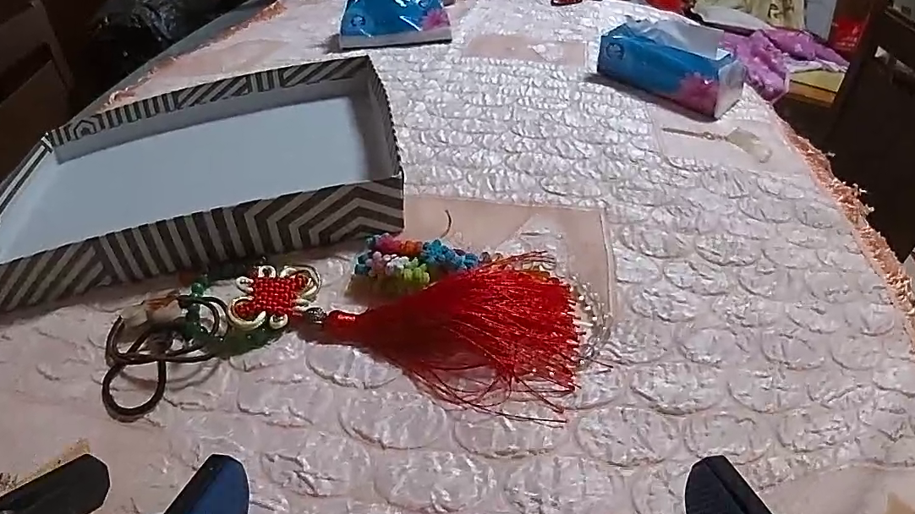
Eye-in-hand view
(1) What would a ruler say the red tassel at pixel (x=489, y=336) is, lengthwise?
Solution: 0.091 m
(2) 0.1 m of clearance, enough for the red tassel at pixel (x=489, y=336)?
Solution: Yes
